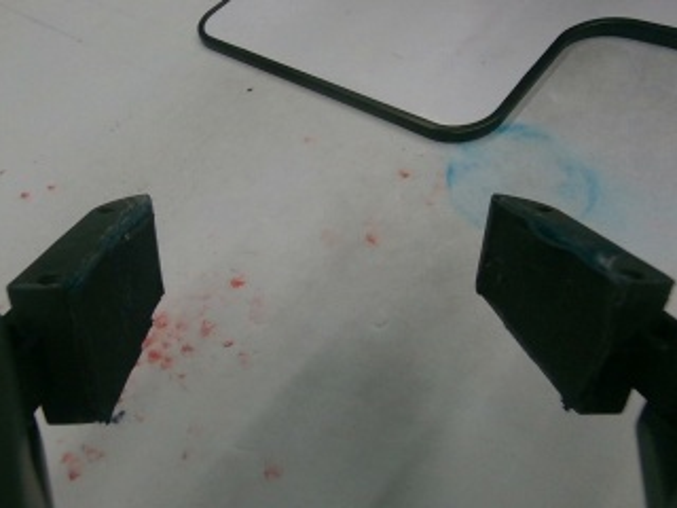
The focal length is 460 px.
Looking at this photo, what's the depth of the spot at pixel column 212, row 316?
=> I'd estimate 14 cm.
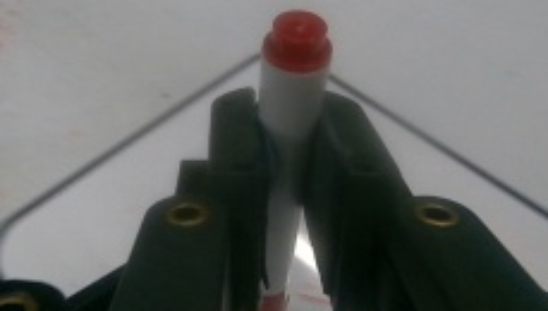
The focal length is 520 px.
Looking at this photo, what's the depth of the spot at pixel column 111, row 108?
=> I'd estimate 23 cm.
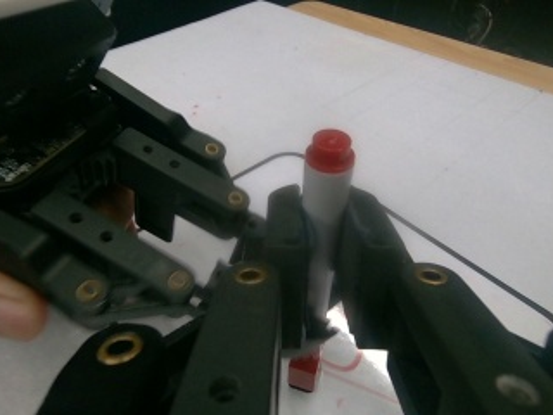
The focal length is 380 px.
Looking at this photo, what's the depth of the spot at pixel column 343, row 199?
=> I'd estimate 9 cm.
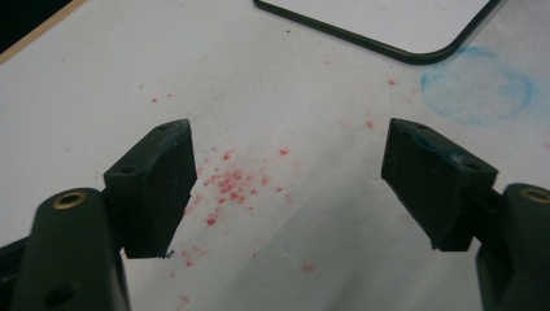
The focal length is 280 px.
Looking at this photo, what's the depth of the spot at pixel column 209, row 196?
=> I'd estimate 15 cm.
